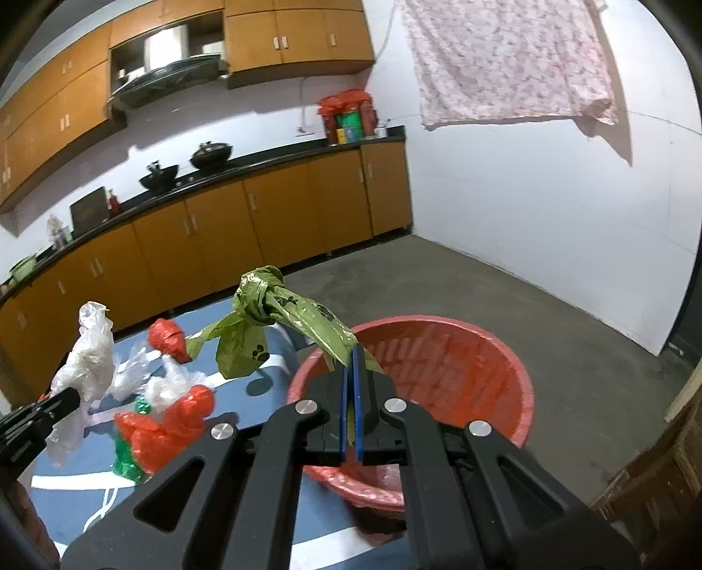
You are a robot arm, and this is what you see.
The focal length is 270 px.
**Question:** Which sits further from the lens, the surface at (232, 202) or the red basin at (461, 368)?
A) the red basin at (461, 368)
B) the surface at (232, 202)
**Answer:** B)

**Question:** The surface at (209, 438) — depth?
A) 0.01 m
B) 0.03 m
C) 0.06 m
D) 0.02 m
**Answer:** C)

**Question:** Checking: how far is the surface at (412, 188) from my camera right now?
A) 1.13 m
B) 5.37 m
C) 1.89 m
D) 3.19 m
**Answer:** C)

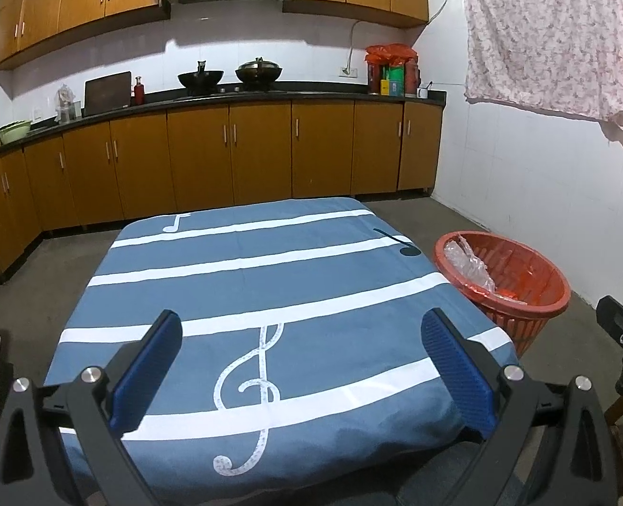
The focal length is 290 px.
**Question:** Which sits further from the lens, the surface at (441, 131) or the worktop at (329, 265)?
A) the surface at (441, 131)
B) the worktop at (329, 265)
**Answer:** A)

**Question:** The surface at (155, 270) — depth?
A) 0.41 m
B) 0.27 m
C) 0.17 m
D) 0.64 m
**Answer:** A)

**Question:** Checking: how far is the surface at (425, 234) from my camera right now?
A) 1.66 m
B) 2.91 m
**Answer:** A)

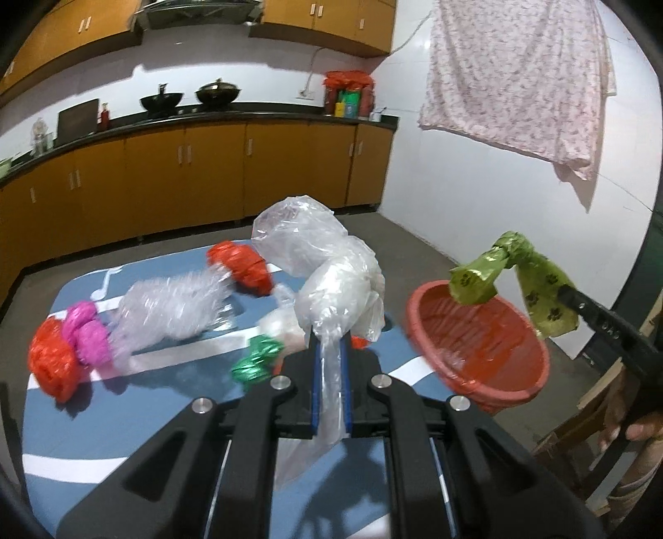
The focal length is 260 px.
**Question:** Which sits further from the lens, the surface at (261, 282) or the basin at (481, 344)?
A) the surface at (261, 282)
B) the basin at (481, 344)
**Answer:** B)

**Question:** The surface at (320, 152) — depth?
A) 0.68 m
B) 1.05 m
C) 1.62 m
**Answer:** C)

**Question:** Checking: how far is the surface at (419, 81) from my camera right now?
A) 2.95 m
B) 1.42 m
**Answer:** B)

